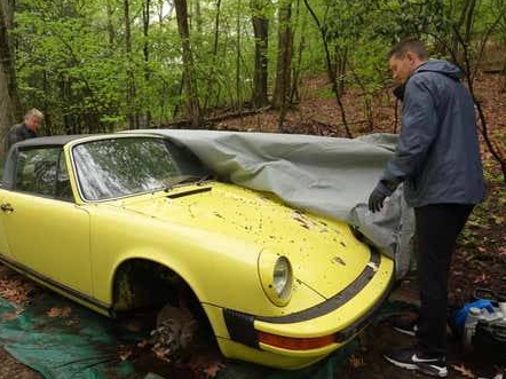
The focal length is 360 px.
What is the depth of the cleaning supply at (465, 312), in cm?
245.5
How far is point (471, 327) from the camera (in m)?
2.385
